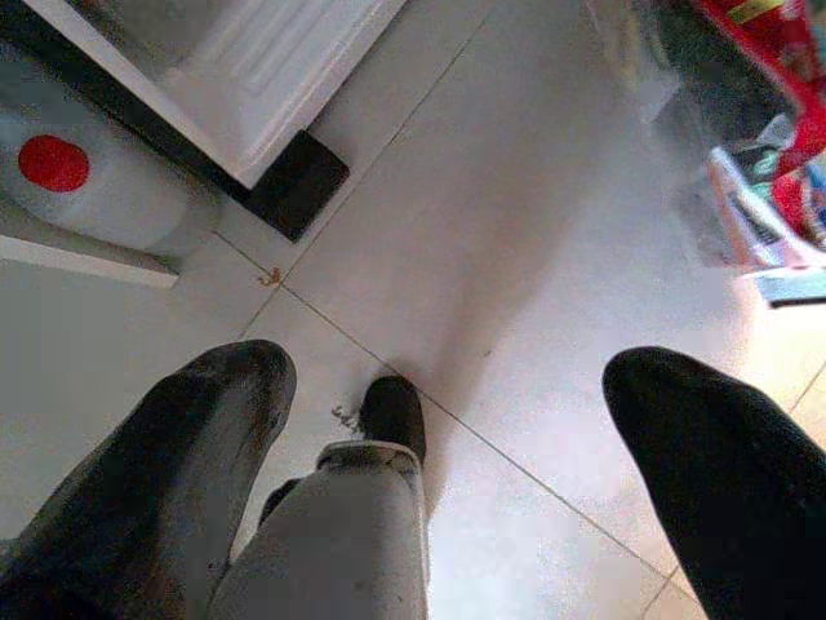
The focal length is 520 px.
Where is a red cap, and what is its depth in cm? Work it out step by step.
Location: (54, 164)
Opposite edges: (44, 187), (64, 139)
Apparent size = sqrt((64 - 44)^2 + (187 - 139)^2) = 52 px
Real size: about 4.0 cm
Distance from the camera = focal length * real size / apparent size = 520 * 4.0 / 52 = 40.0 cm
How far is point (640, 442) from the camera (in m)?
0.093
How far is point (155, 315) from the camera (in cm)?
62.6
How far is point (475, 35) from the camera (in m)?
0.622
